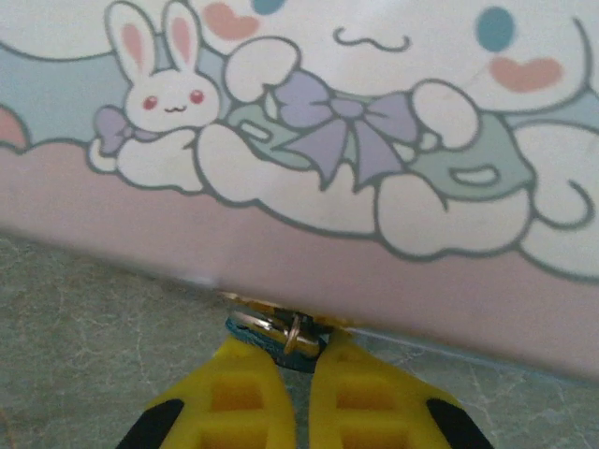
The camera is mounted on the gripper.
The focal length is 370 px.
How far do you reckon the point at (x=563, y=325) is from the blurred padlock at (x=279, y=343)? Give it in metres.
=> 0.053 m
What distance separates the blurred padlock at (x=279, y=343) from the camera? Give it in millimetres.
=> 81 mm
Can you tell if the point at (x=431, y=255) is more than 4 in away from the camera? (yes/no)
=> no
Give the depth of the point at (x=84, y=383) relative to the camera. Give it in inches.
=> 4.4 in
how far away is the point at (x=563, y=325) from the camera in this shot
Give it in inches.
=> 1.9 in
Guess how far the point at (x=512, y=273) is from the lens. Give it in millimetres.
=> 49 mm
